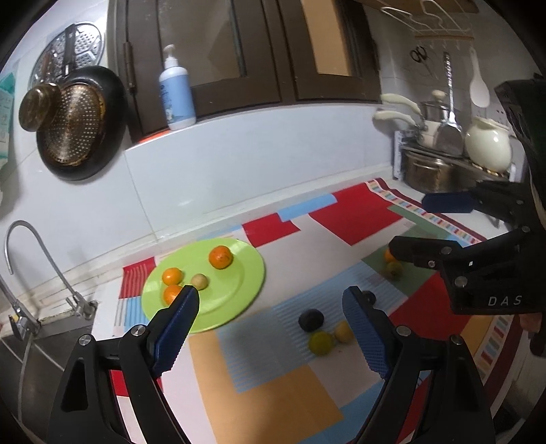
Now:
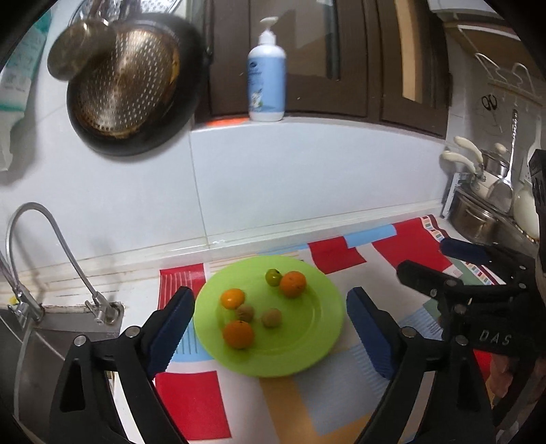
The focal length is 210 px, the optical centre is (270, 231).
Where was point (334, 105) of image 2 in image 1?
[246, 99]
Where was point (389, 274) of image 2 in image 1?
[328, 239]
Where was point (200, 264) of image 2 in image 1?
[152, 257]
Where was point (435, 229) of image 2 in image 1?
[384, 190]
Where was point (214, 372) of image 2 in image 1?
hidden
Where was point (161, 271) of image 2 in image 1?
[124, 268]
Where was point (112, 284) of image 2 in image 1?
[90, 288]
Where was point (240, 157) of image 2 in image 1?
[164, 161]
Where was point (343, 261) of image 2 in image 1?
[276, 233]
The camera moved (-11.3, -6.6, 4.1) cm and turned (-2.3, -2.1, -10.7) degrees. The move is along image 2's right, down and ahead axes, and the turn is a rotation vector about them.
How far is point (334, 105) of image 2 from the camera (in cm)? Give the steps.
In image 1: (246, 99)
Lens distortion: too large to triangulate
Depth by eye ≈ 35.6 cm
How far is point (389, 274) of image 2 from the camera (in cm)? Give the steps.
In image 1: (328, 239)
Lens distortion: too large to triangulate
Depth by eye ≈ 35.0 cm
